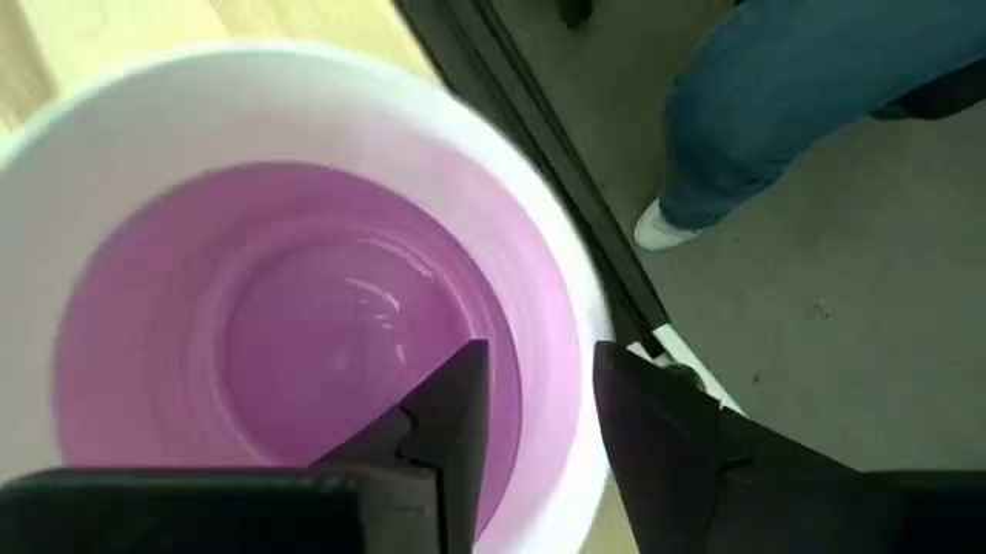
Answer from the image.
### To be centred horizontally in the shot, must the purple bowl at pixel column 293, row 339 move to the right or to the left?
A. right B. left
A. right

### Should the gripper move to the right or to the left in order to pull away from the larger white bowl at pixel column 93, row 170?
A. right B. left
A. right

### Which way, up or down in the image, would the purple bowl at pixel column 293, row 339 have to slide to end up at the larger white bowl at pixel column 93, row 170?
A. down B. up
B. up

### Picture the gripper moving 1 centimeter forward the way it points: would its fingertips end up short of the larger white bowl at pixel column 93, row 170?
A. Yes B. No
A. Yes

